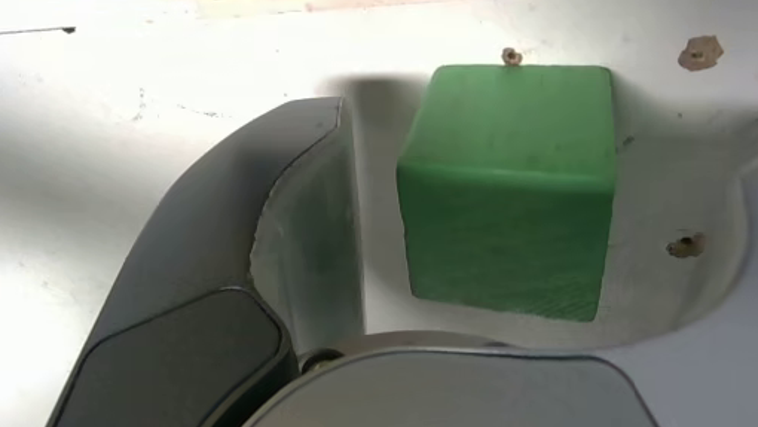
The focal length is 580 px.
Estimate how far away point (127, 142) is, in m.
0.19
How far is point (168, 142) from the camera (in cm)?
18.8
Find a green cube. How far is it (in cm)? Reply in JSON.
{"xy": [506, 174], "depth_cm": 10.8}
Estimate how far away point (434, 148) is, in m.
0.12
